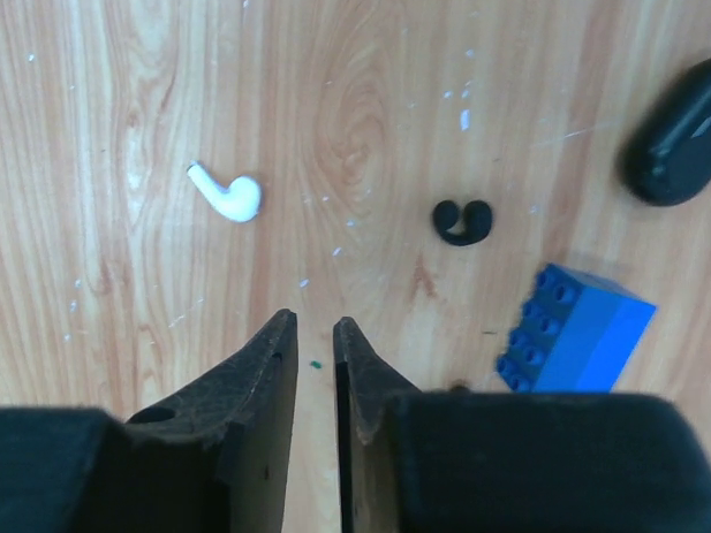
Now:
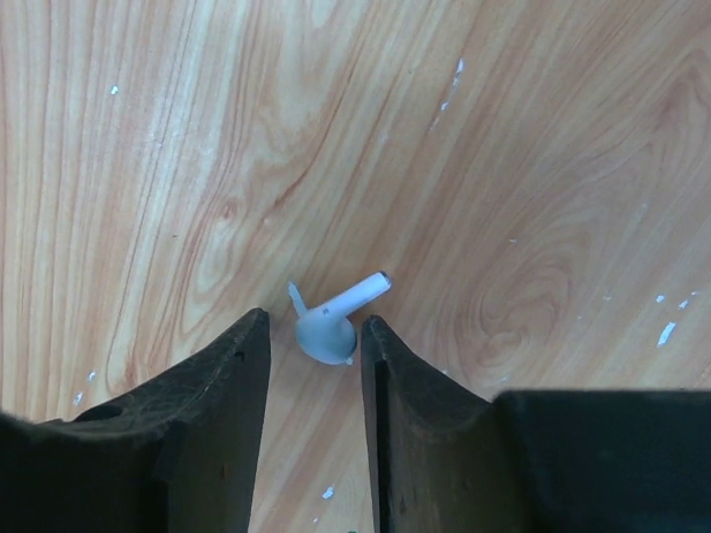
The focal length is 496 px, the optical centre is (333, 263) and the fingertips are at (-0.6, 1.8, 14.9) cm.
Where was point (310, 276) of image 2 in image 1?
[204, 151]
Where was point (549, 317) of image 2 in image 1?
[378, 132]
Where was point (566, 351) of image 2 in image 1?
[402, 155]
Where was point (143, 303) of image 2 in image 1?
[96, 210]
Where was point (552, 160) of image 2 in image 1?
[330, 18]
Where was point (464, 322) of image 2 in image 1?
[322, 155]
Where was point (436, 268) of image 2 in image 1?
[286, 119]
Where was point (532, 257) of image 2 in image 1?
[347, 90]
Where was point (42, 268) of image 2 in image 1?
[19, 204]
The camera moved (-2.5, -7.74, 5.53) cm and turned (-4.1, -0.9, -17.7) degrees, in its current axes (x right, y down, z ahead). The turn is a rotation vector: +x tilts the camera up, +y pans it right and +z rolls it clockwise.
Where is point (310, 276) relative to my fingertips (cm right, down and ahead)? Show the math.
In image 1: (204, 151)
Lens distortion: small
Corrected for the turn = (204, 151) rotated by (4.1, 0.9, 17.7) degrees = (256, 80)
Shift in y = 80 - 276 = -196 px
Pixels from centre = 80 - 263 = -183 px
Depth = (focal length × move down - pixels from centre × move ahead) / shift = (496 × (-7.74) - (-183) × 5.53) / (-196) = (-3839.04 - (-1011.99)) / (-196) = -2827.05 / (-196) = 14.4 cm
Right of the camera = (x - centre x) × depth / focal length = (310 - 333) × 14.4 / 496 = -0.7 cm
Down from the camera = (y - centre y) × depth / focal length = (276 - 263) × 14.4 / 496 = 0.4 cm
Offset = (right, down, depth) - fingertips = (-0.7, 0.4, 14.4) - (-0.6, 1.8, 14.9) = (-0.1, -1.4, -0.5) cm
Between the fingers? maybe
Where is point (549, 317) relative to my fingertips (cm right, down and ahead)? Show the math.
In image 1: (378, 132)
Lens distortion: small
Corrected for the turn = (378, 132) rotated by (4.1, 0.9, 17.7) degrees = (431, 115)
Shift in y = 115 - 317 = -202 px
Pixels from centre = 115 - 263 = -148 px
Depth = (focal length × move down - pixels from centre × move ahead) / shift = (496 × (-7.74) - (-148) × 5.53) / (-202) = (-3839.04 - (-818.44)) / (-202) = -3020.6 / (-202) = 15.0 cm
Right of the camera = (x - centre x) × depth / focal length = (549 - 333) × 15.0 / 496 = 6.5 cm
Down from the camera = (y - centre y) × depth / focal length = (317 - 263) × 15.0 / 496 = 1.6 cm
Offset = (right, down, depth) - fingertips = (6.5, 1.6, 15.0) - (-0.6, 1.8, 14.9) = (7.1, -0.2, 0.1) cm
Between the fingers? no
